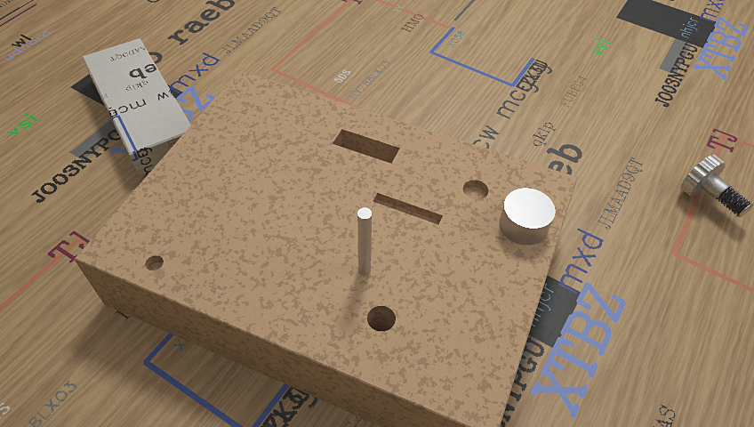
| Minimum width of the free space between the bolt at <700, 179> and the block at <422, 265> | 70 millimetres |
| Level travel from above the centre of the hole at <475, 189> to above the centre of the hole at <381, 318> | 80 millimetres |
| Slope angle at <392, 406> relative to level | 90° |
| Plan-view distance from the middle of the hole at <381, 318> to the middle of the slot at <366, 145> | 93 millimetres |
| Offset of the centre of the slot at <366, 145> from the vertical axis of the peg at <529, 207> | 84 millimetres |
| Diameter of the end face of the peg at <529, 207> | 22 millimetres |
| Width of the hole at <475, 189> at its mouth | 12 millimetres |
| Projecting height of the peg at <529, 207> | 13 millimetres |
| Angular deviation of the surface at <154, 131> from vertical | 90° |
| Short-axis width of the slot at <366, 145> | 11 millimetres |
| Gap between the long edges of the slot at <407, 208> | 6 millimetres |
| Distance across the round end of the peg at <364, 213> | 5 millimetres |
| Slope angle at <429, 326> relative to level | 0° |
